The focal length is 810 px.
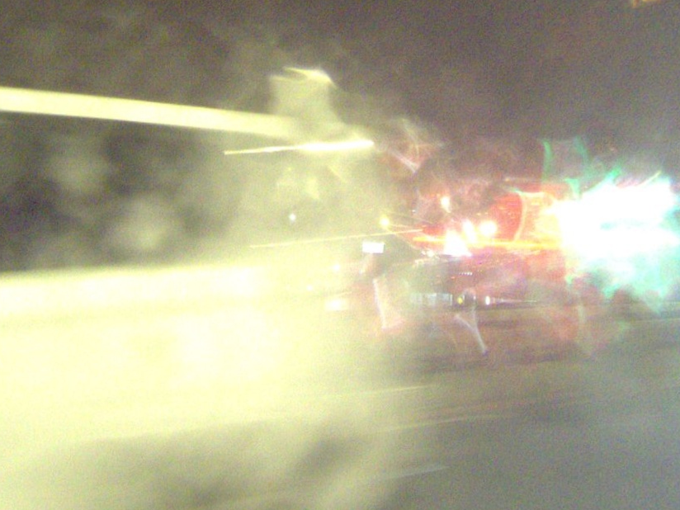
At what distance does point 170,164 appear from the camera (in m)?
2.87

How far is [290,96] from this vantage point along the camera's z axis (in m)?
3.22

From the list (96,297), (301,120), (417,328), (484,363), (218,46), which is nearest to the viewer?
(96,297)

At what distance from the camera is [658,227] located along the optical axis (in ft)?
102

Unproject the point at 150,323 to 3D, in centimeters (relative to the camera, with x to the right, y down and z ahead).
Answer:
(-64, 22, 268)

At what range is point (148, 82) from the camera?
9.15ft

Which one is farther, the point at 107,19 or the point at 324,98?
the point at 324,98

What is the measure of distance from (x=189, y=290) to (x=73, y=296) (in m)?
0.43

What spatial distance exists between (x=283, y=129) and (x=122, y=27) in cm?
77

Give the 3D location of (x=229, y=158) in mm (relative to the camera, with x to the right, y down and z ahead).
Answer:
(-406, -337, 2930)

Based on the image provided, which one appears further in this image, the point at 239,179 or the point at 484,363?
the point at 484,363

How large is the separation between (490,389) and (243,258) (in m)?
5.31

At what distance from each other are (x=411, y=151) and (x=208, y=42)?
120 centimetres

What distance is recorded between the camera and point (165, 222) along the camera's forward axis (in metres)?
2.70

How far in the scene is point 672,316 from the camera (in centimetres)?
1074

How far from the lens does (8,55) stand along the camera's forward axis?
243 cm

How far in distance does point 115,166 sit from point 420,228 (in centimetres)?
148

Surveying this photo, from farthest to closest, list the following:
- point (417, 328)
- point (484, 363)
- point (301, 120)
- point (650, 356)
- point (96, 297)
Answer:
point (650, 356)
point (484, 363)
point (417, 328)
point (301, 120)
point (96, 297)

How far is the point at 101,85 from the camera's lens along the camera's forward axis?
2.73 metres

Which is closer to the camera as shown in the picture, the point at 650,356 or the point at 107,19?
the point at 107,19

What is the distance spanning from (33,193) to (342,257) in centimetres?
130

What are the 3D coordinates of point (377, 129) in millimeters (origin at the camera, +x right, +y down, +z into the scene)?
(152, -522, 3544)

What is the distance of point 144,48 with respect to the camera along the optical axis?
2763 millimetres
